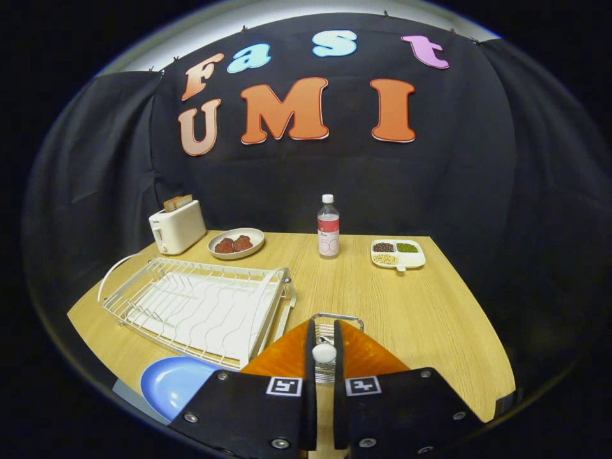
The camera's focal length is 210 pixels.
The table at column 419, row 306 farther than the spot at pixel column 480, row 349 by?
(A) 70 mm
(B) 17 mm
(C) 35 mm
(D) 143 mm
-> D
depth from camera for the spot at pixel column 217, row 297
(A) 188 mm
(B) 405 mm
-> B
Find out if the white dish rack at column 196, row 306 is farther than 800 mm from the camera
(A) Yes
(B) No
-> B
Need to know the nearer one: the white toaster at column 176, row 226 or the spot at pixel column 157, row 171.
(A) the white toaster at column 176, row 226
(B) the spot at pixel column 157, row 171
-> A
please estimate depth for the spot at pixel column 428, row 218
(A) 1442 mm
(B) 432 mm
(C) 965 mm
(D) 646 mm
-> D
What distance is there between the white toaster at column 176, row 226 and the table at column 419, row 306?
(A) 711 mm
(B) 1436 mm
-> A
Along the optical axis, what's the offset from the spot at pixel column 269, row 365 to the spot at pixel column 179, row 174?
(A) 364 mm
(B) 763 mm
(C) 83 mm
(D) 174 mm
-> B
